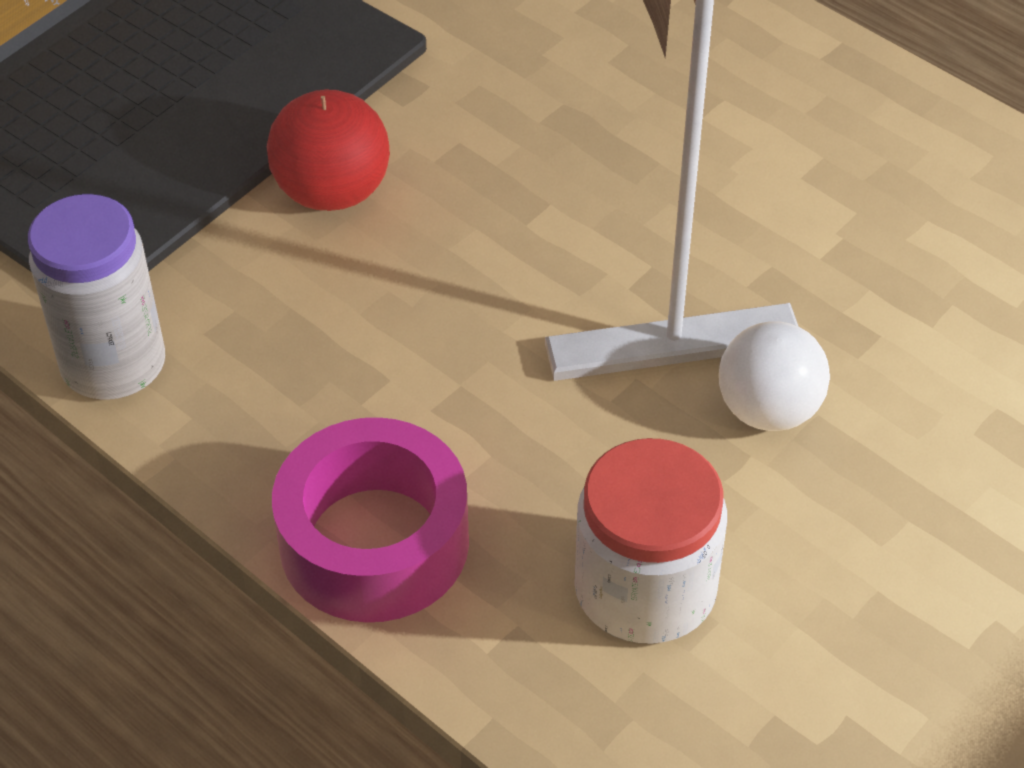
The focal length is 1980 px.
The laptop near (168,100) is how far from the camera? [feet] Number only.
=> 4.6
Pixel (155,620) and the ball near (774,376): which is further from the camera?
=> pixel (155,620)
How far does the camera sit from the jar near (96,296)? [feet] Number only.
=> 3.8
